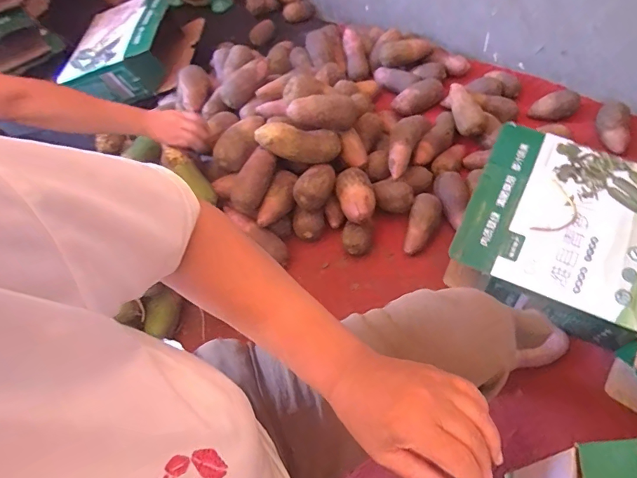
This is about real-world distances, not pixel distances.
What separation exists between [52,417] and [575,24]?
1.331 meters

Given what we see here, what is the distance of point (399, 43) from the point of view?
1.214 meters

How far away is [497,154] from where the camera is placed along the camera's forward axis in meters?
0.815

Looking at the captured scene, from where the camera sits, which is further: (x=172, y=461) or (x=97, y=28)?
(x=97, y=28)

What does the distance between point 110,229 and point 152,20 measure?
1.177m

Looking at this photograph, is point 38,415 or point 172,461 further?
point 172,461

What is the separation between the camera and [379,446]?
0.301 metres

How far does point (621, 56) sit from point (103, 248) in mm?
1274

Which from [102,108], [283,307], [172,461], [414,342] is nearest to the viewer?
[172,461]

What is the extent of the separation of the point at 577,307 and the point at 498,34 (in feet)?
2.863

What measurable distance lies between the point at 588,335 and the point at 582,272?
131 millimetres

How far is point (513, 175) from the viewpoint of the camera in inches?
31.75

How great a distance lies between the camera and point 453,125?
3.558ft

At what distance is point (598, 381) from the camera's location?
74.5 centimetres

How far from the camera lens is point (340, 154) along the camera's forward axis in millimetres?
980

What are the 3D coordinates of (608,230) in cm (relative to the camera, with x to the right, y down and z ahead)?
(53.8, -1.6, 72.0)

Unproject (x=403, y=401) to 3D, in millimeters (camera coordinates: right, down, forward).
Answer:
(62, 117, 291)

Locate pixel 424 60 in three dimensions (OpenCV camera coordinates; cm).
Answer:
(34.0, -56.0, 128.4)

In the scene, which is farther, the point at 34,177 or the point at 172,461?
the point at 172,461

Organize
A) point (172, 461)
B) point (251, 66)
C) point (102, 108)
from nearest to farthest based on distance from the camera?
point (172, 461)
point (102, 108)
point (251, 66)

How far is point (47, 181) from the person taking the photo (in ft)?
0.665

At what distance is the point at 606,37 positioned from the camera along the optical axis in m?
1.006

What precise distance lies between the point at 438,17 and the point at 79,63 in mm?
1054
